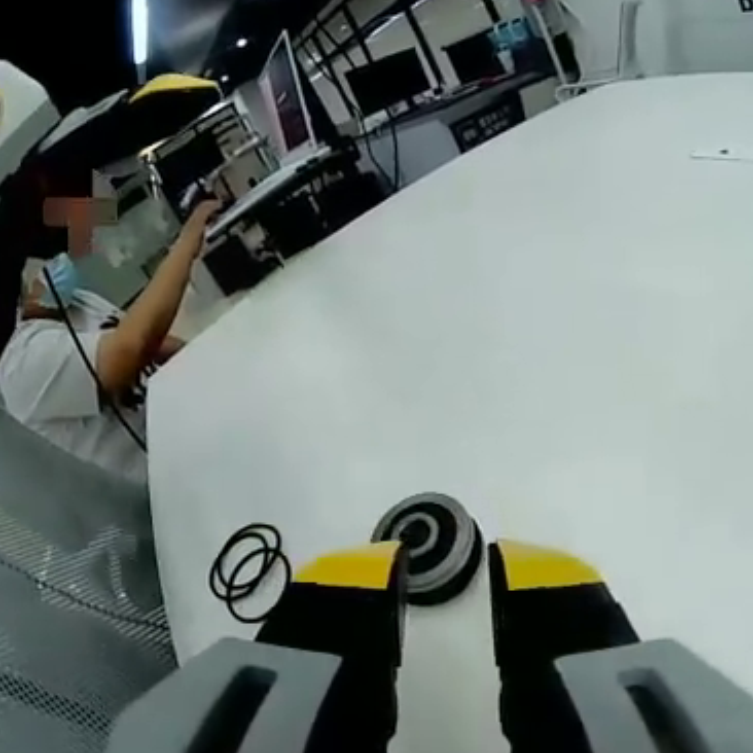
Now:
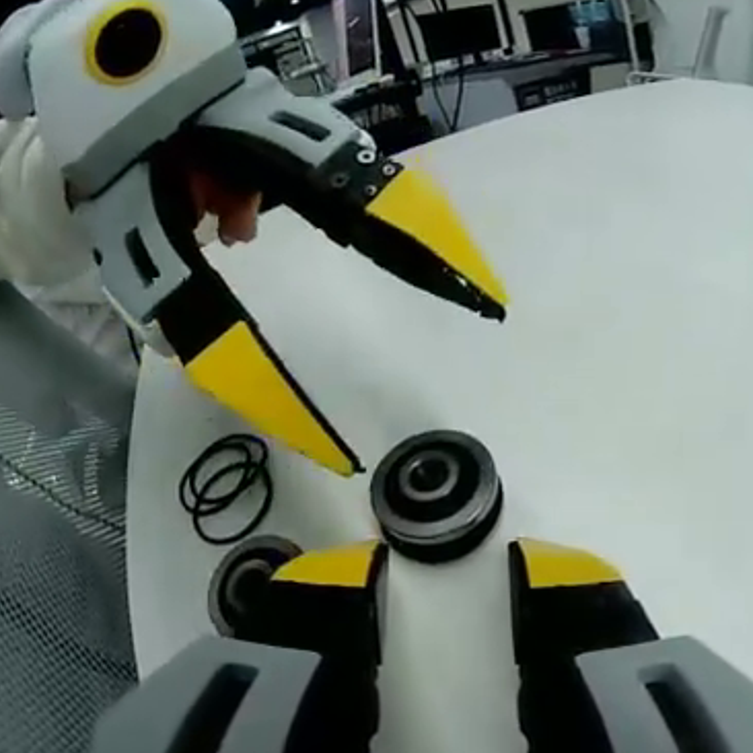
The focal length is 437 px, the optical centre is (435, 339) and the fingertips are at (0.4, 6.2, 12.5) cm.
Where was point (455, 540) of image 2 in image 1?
[440, 587]
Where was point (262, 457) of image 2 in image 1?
[276, 543]
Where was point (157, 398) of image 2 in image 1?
[169, 494]
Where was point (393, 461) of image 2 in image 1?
[385, 527]
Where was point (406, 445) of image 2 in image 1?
[394, 511]
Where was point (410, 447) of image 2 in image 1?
[397, 512]
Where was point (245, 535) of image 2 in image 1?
[274, 610]
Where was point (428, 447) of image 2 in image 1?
[412, 510]
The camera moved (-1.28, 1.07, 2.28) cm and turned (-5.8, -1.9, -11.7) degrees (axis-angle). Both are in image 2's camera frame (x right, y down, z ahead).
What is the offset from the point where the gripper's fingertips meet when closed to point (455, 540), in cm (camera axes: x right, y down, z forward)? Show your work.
Same point in image 1: (440, 587)
Lens distortion: too large to triangulate
Depth ≈ 11.8 cm
Right of the camera ≈ 0.6 cm
Down from the camera ≈ 5.9 cm
From the fingertips = (right, down, depth) - fingertips = (0.6, 5.9, 11.8) - (0.4, 6.2, 12.5) = (0.2, -0.3, -0.7) cm
Is that point where the fingertips would close? yes
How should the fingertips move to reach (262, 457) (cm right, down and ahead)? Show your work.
Same point in image 1: (276, 543)
Lens distortion: too large to triangulate
Depth ≈ 17.8 cm
Right of the camera ≈ -7.7 cm
Down from the camera ≈ 5.3 cm
From the fingertips = (right, down, depth) - fingertips = (-7.7, 5.3, 17.8) - (0.4, 6.2, 12.5) = (-8.1, -0.9, 5.3) cm
Is that point where the fingertips would close? no
